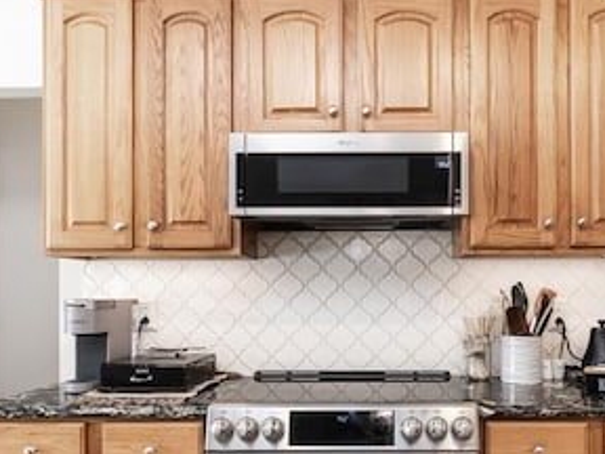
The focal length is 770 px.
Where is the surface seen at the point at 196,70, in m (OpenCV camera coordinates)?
(-0.36, -0.54, 2.90)

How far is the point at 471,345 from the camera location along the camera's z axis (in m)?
2.92

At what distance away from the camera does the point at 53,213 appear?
9.59ft

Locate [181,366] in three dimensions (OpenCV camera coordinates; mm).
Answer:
(-403, 479, 2679)

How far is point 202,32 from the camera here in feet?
9.55

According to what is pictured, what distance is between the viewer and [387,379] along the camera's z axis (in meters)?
2.94

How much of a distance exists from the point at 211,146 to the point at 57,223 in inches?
24.0

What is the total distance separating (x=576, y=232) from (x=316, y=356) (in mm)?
1140

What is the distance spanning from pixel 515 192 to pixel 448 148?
30 cm

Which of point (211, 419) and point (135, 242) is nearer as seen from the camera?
point (211, 419)

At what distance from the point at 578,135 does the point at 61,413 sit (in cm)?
194

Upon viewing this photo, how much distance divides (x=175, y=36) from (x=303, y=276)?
39.3 inches

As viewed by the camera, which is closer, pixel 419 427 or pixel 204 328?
pixel 419 427

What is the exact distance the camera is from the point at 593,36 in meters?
2.69

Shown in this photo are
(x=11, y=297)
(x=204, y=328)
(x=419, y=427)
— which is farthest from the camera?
(x=11, y=297)

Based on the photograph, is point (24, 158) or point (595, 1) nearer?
point (595, 1)

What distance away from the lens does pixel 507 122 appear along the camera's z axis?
8.90 feet

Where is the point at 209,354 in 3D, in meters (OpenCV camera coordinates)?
(-0.36, 0.51, 3.10)

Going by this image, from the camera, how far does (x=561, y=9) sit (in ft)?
8.91

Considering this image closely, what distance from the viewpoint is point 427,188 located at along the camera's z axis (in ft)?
8.63

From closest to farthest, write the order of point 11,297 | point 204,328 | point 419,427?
point 419,427
point 204,328
point 11,297

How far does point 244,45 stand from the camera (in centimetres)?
288

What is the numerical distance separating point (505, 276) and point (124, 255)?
1.45 m
